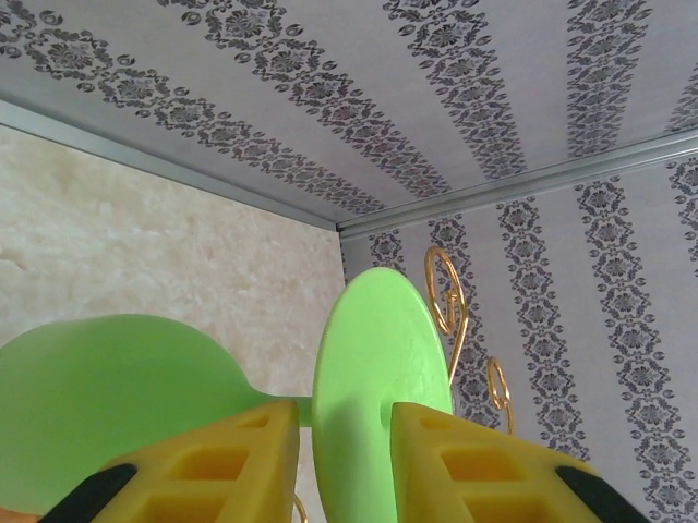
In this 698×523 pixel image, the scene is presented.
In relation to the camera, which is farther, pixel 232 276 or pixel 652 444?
pixel 652 444

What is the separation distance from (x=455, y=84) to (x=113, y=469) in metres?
0.492

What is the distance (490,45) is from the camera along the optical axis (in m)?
0.409

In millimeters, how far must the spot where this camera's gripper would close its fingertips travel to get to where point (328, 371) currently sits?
15

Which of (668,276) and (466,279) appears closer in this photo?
(668,276)

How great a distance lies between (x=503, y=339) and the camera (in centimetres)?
78.5

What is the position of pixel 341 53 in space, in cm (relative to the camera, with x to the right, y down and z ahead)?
(0.0, -19.5, 39.4)

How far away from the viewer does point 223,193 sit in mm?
602

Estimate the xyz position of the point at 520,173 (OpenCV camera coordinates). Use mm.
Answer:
(322, -164, 768)

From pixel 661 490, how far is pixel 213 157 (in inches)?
32.65

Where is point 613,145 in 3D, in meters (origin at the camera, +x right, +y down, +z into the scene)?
(0.443, -0.195, 0.692)

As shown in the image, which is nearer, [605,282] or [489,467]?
[489,467]

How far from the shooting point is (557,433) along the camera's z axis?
73.0 cm

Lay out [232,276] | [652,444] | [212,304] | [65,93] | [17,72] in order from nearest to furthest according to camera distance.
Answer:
[17,72] → [65,93] → [212,304] → [232,276] → [652,444]

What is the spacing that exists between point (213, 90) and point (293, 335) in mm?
381

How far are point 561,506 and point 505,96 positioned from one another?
1.750ft

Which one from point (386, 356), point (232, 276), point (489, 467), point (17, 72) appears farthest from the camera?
point (232, 276)

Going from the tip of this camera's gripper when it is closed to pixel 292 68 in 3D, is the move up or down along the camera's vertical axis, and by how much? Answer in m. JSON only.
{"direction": "up", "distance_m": 0.221}

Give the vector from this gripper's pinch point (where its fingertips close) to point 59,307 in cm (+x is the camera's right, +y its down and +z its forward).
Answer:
(-24.6, 0.3, 27.5)

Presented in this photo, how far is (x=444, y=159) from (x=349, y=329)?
622mm

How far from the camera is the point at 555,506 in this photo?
0.055 m

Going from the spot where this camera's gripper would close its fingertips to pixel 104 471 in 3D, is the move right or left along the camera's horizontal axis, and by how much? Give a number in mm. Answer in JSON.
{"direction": "left", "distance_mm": 36}

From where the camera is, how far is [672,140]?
0.674m

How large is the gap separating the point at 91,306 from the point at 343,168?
0.396 metres

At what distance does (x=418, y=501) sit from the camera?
0.066 m

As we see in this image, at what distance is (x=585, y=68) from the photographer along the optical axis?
0.467m

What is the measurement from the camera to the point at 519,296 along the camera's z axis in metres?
0.779
